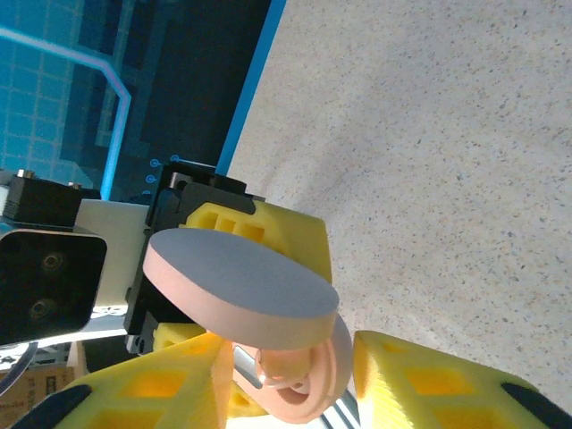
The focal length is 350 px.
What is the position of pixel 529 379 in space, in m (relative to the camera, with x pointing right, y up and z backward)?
(0.197, -0.131, -0.281)

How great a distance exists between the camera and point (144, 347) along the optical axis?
15.3 centimetres

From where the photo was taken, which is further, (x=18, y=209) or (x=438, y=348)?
(x=438, y=348)

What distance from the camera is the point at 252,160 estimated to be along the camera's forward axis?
66.0cm

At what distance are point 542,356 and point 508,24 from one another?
0.294 m

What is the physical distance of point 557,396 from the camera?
0.267 meters

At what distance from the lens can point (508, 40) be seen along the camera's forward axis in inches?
12.63

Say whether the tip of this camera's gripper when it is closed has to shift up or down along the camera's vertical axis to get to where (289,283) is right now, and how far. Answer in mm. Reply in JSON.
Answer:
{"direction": "up", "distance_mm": 18}

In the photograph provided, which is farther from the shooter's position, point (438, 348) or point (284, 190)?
point (284, 190)

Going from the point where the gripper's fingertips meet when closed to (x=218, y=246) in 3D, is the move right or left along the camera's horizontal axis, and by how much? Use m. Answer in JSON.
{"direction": "left", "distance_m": 0.021}

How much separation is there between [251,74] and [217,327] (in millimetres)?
712

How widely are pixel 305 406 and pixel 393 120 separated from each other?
38.0 centimetres

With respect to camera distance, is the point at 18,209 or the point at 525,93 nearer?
the point at 18,209

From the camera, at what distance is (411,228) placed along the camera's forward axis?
0.381 meters

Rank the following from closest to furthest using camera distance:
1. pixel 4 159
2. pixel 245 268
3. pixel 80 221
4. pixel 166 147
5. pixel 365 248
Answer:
pixel 245 268 → pixel 80 221 → pixel 365 248 → pixel 4 159 → pixel 166 147

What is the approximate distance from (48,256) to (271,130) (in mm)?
527

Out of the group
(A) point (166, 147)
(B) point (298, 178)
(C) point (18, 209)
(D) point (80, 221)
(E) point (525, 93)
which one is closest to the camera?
(C) point (18, 209)

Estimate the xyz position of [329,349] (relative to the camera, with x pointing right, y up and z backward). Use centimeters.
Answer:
(1.1, -3.6, -9.5)

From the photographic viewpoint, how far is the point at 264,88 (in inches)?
25.81

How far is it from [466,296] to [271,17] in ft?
1.991

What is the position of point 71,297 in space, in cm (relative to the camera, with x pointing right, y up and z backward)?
(-8.4, -3.1, -13.5)

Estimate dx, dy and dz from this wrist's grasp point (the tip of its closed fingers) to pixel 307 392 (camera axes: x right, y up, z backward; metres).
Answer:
(0.004, -0.015, -0.006)

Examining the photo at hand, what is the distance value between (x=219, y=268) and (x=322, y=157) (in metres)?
0.438

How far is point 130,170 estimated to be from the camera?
0.712 meters

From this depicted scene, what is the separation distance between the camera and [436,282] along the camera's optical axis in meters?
0.352

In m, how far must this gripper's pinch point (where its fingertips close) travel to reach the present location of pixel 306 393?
0.017

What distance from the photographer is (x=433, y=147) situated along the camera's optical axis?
37.0 centimetres
